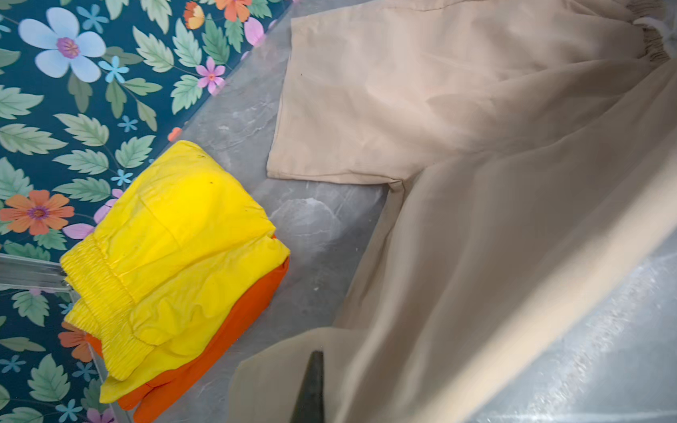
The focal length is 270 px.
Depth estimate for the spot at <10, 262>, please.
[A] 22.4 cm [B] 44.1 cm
B
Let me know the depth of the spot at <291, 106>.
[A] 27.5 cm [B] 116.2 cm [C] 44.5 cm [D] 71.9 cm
C
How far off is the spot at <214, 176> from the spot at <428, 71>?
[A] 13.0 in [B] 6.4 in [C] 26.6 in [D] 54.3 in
A
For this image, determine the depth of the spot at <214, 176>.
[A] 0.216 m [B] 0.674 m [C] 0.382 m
C
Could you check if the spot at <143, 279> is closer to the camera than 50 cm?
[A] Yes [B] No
A
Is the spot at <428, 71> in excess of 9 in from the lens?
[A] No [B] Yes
B
